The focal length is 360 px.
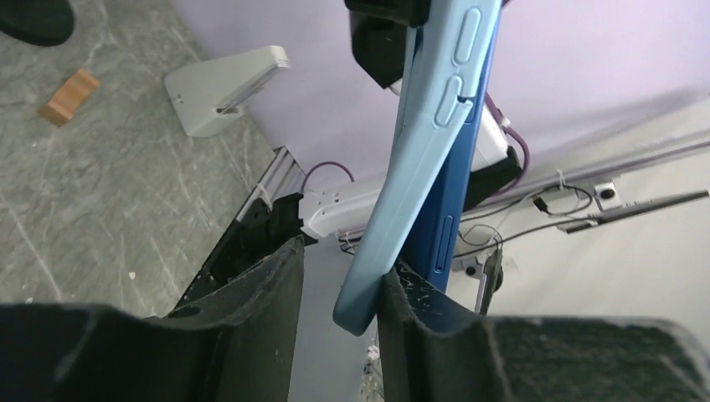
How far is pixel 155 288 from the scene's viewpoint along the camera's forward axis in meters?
0.48

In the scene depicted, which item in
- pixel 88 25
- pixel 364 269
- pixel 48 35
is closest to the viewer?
pixel 364 269

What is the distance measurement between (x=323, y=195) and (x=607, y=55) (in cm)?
61.4

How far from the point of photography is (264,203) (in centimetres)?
72.2

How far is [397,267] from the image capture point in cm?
11.3

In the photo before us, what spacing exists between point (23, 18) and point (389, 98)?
1.836ft

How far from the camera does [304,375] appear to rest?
0.69 m

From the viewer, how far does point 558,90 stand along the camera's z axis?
0.73 meters

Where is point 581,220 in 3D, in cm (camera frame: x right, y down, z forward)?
(40.0, 3.1, 63.1)

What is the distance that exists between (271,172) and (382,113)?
0.878 feet

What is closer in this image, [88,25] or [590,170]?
[88,25]

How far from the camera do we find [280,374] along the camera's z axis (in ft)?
0.35

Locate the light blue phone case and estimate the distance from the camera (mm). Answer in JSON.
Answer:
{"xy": [419, 167], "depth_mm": 96}

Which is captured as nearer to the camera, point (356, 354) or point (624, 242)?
point (356, 354)

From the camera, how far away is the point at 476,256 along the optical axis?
3.018 feet

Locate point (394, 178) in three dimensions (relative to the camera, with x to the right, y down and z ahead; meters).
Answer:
(0.011, -0.007, 0.099)

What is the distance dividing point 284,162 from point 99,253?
1.513 feet

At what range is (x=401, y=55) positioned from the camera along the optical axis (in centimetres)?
27.5
